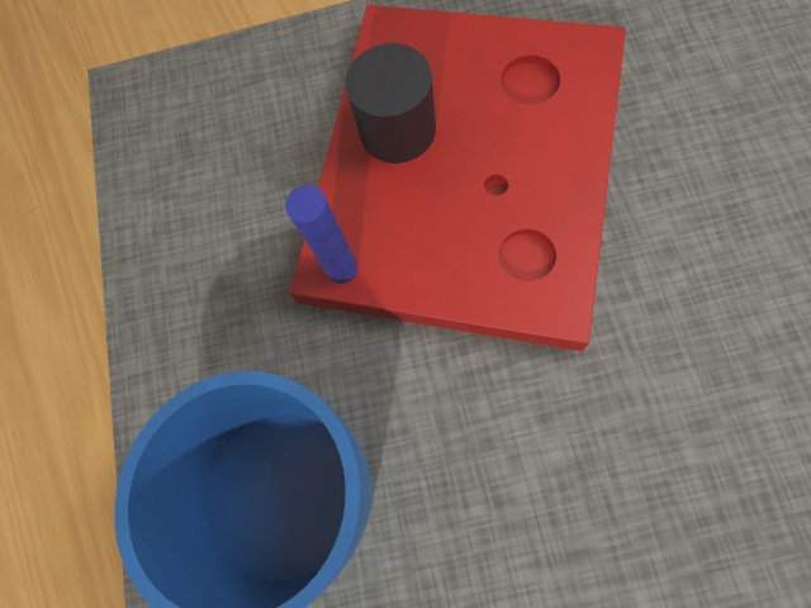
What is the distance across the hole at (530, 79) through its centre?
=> 2.7 centimetres
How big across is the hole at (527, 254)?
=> 2.3 centimetres
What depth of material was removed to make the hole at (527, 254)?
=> 0.5 centimetres
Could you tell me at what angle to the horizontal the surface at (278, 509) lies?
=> 0 deg
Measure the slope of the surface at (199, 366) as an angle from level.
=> 0 deg
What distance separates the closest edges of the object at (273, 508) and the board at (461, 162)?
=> 4.3 centimetres
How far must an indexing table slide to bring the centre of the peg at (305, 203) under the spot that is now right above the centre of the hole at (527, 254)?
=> 7.9 centimetres
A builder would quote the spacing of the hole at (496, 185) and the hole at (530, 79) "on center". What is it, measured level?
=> 5.6 centimetres
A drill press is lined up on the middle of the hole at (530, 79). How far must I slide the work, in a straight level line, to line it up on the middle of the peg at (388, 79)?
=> 6.5 centimetres
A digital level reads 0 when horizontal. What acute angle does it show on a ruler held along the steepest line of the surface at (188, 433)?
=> 86 deg
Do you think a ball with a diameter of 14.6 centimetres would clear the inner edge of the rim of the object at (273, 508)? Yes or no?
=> no
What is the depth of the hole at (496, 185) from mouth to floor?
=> 0.5 centimetres
